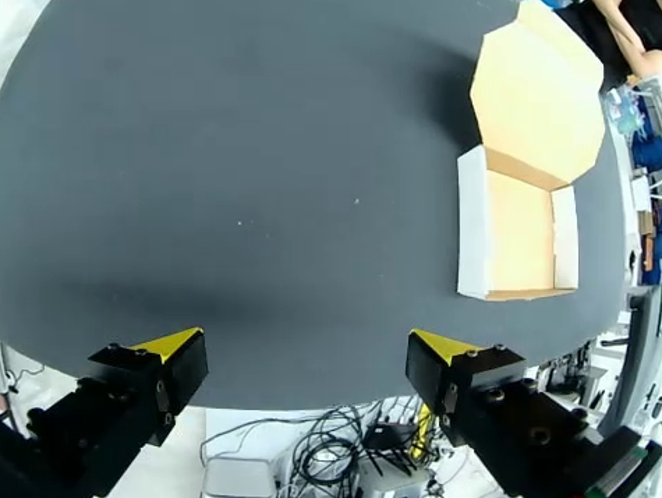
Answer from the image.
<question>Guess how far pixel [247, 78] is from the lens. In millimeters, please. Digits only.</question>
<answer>226</answer>
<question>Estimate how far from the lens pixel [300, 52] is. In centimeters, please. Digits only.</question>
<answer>24.0</answer>
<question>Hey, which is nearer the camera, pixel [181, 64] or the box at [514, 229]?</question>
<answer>pixel [181, 64]</answer>
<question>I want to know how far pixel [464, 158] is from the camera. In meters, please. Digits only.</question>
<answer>0.270</answer>
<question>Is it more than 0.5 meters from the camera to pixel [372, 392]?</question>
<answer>no</answer>
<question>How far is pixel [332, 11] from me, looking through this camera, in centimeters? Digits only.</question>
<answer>25.2</answer>
